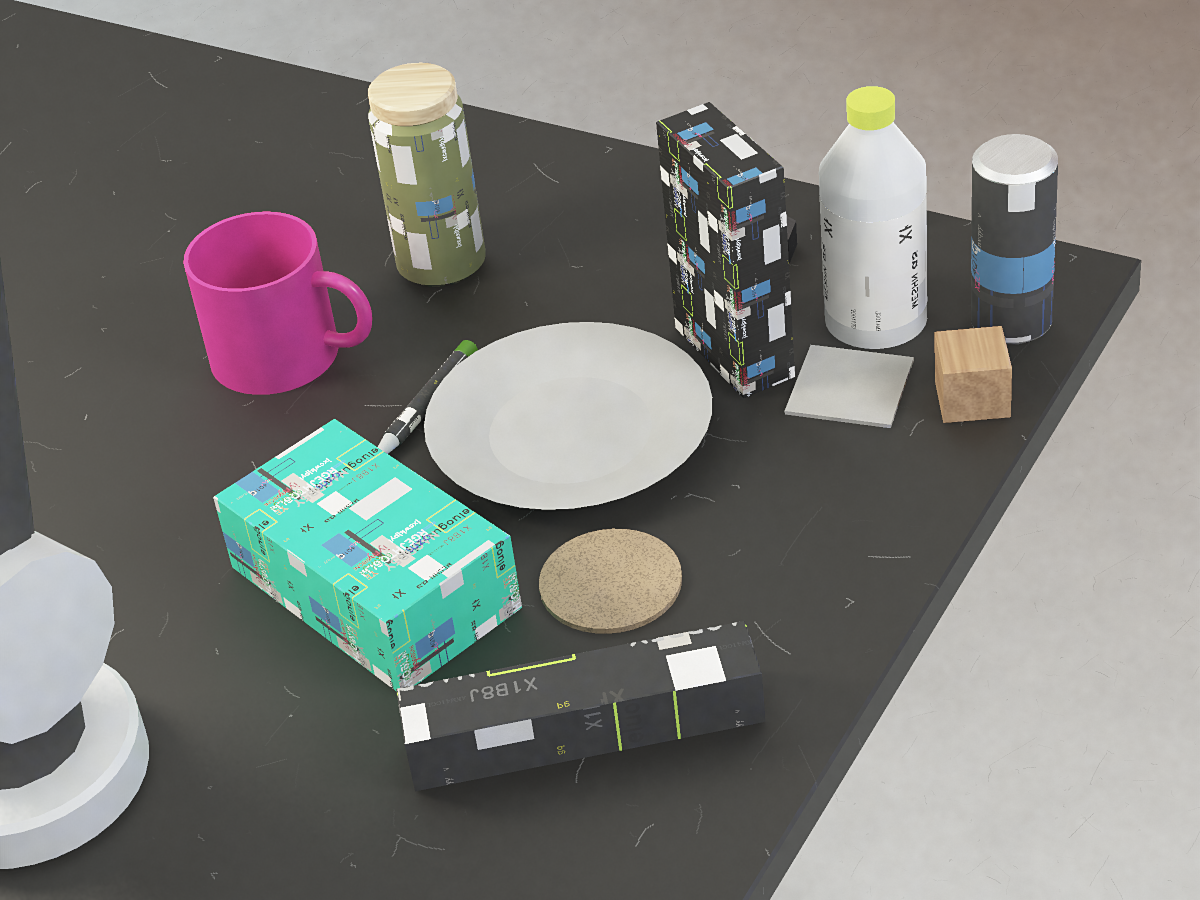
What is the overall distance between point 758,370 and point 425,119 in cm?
27.7

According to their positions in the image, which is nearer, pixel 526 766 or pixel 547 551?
pixel 526 766

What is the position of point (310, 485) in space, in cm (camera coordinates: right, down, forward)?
(-17.3, 2.1, 142.0)

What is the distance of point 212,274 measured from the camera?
1604 mm

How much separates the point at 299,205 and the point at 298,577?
44.7cm

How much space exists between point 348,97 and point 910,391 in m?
0.570

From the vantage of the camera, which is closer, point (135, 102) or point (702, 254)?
point (702, 254)

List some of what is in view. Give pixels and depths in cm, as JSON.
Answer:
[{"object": "tile", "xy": [849, 386], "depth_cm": 153.0}, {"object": "coaster", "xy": [610, 581], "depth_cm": 141.4}]

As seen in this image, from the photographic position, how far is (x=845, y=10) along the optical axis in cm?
306.2

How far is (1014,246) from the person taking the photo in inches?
58.84

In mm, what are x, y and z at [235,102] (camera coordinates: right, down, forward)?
(-287, -273, 1869)

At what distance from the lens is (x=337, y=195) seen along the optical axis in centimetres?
175.7

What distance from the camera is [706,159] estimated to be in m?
1.452

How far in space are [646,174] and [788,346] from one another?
0.266m

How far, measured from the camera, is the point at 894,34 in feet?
9.866

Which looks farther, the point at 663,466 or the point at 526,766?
the point at 663,466

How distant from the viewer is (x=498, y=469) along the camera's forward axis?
149.6cm

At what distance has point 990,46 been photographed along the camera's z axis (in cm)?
296.4
